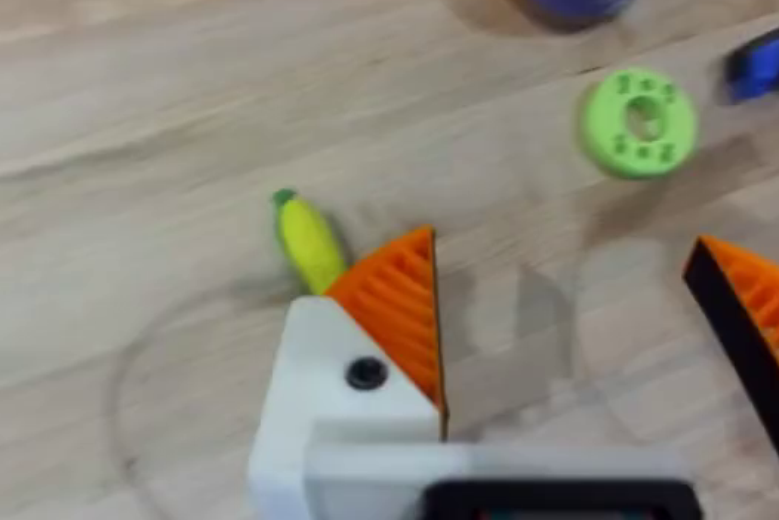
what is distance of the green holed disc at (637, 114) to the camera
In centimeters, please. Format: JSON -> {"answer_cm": 47}
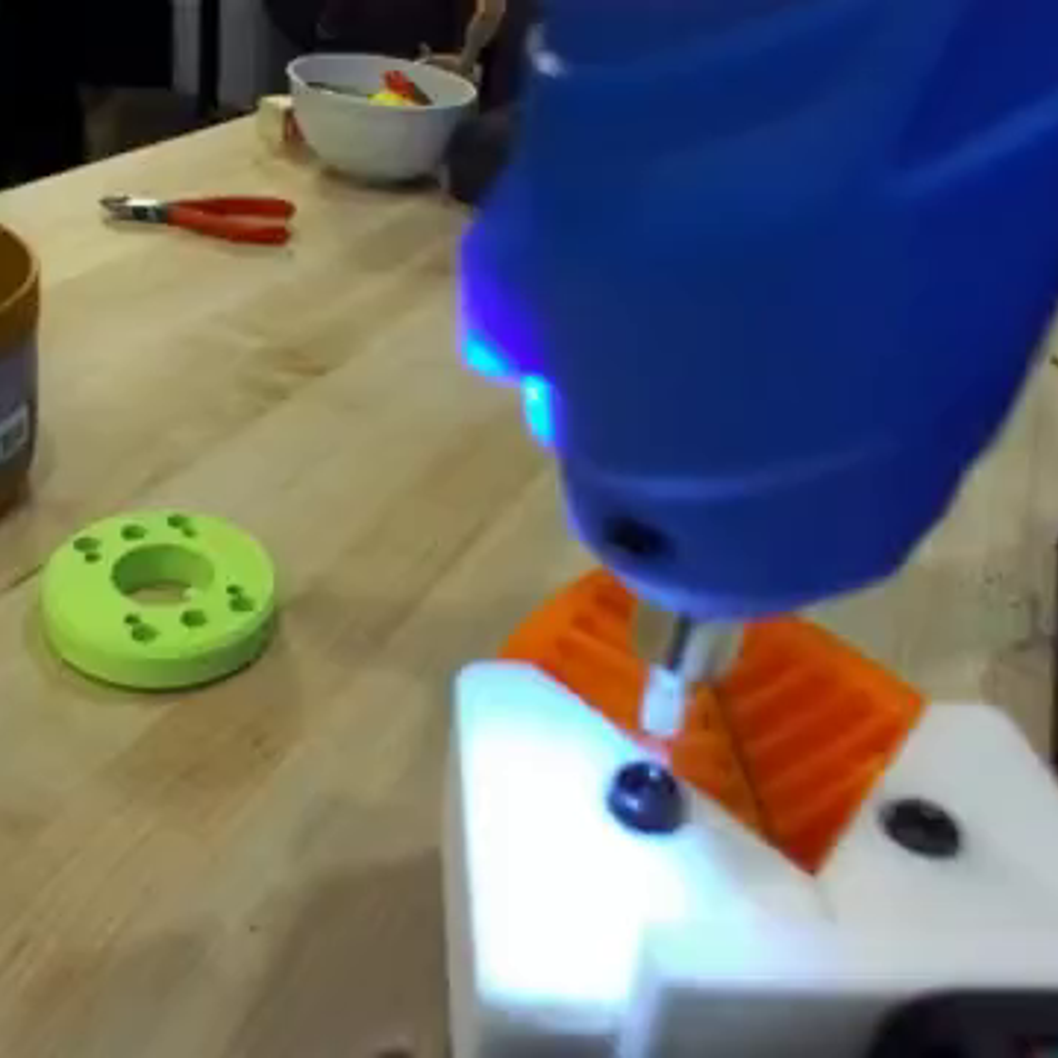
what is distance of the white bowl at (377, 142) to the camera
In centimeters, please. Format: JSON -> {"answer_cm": 82}
